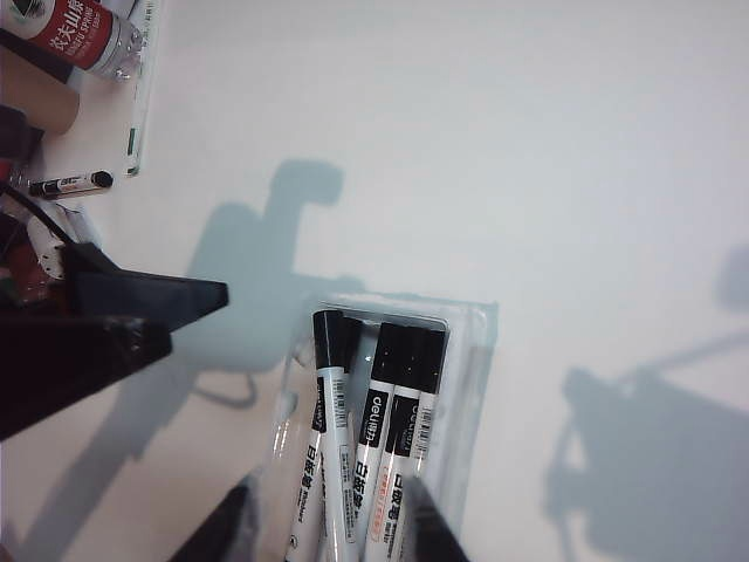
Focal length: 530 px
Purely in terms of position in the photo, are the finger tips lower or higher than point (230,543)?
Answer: Higher
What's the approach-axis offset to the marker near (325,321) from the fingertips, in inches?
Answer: ~6.6 inches
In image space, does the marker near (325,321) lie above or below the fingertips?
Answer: Above
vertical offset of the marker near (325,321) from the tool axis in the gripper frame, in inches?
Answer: 3.4 inches down
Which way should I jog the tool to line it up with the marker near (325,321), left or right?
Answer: Left
